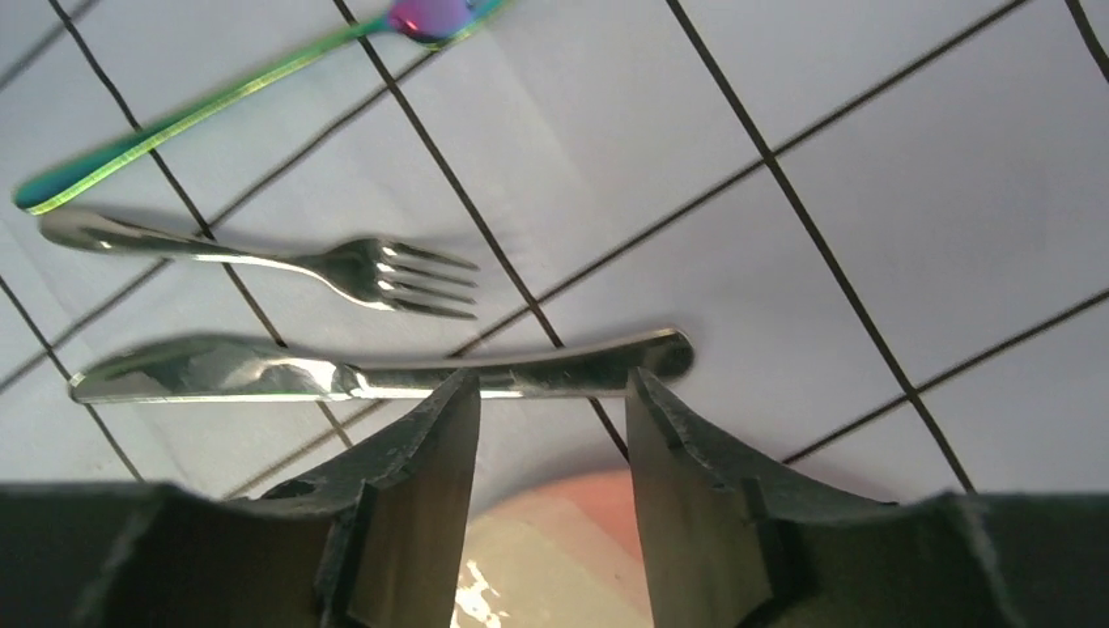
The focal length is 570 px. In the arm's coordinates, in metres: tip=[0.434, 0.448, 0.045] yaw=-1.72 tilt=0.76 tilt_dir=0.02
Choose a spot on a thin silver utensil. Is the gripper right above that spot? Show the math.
Thin silver utensil: at (198, 366)
Where the gripper would land: (568, 354)
Error right in the image: about -0.132 m
Error up in the image: about -0.009 m
Image right, in the arm's axes = (cos(yaw), sin(yaw)) = (cos(-1.72), sin(-1.72)) = (-0.149, -0.989)
Image up, in the arm's axes = (-sin(yaw), cos(yaw)) = (0.989, -0.149)
Move = error right * image right + error up * image up = -0.132 * (-0.149, -0.989) + (-0.009) * (0.989, -0.149) = (0.011, 0.132) m
New position = tip + move = (0.434, 0.448) + (0.011, 0.132) = (0.445, 0.580) m
Length of the move = sqrt(0.011^2 + 0.132^2) = 0.132 m
Lined up (within 0.02 m)? 0.132 >= 0.02, so no
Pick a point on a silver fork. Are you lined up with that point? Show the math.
Silver fork: at (379, 271)
Where the gripper would land: (568, 354)
Error right in the image: about -0.062 m
Error up in the image: about 0.025 m
Image right, in the arm's axes = (cos(yaw), sin(yaw)) = (cos(-1.72), sin(-1.72)) = (-0.149, -0.989)
Image up, in the arm's axes = (-sin(yaw), cos(yaw)) = (0.989, -0.149)
Move = error right * image right + error up * image up = -0.062 * (-0.149, -0.989) + 0.025 * (0.989, -0.149) = (0.034, 0.058) m
New position = tip + move = (0.434, 0.448) + (0.034, 0.058) = (0.468, 0.506) m
Length of the move = sqrt(0.034^2 + 0.058^2) = 0.067 m
Lined up (within 0.02 m)? 0.067 >= 0.02, so no
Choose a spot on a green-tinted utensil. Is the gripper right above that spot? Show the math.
Green-tinted utensil: at (47, 190)
Where the gripper would land: (568, 354)
Error right in the image: about -0.184 m
Error up in the image: about 0.052 m
Image right, in the arm's axes = (cos(yaw), sin(yaw)) = (cos(-1.72), sin(-1.72)) = (-0.149, -0.989)
Image up, in the arm's axes = (-sin(yaw), cos(yaw)) = (0.989, -0.149)
Move = error right * image right + error up * image up = -0.184 * (-0.149, -0.989) + 0.052 * (0.989, -0.149) = (0.079, 0.174) m
New position = tip + move = (0.434, 0.448) + (0.079, 0.174) = (0.513, 0.622) m
Length of the move = sqrt(0.079^2 + 0.174^2) = 0.191 m
Lined up (within 0.02 m)? 0.191 >= 0.02, so no
